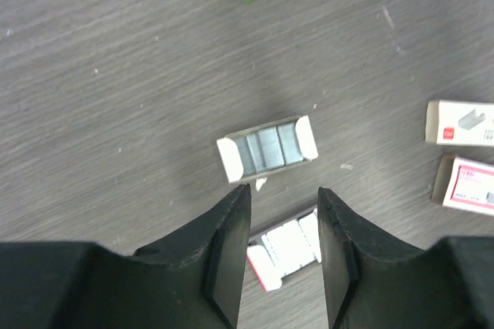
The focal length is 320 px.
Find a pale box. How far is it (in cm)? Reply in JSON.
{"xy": [480, 188], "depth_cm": 23.6}
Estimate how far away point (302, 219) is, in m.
0.225
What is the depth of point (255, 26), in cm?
21.7
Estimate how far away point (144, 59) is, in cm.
20.8
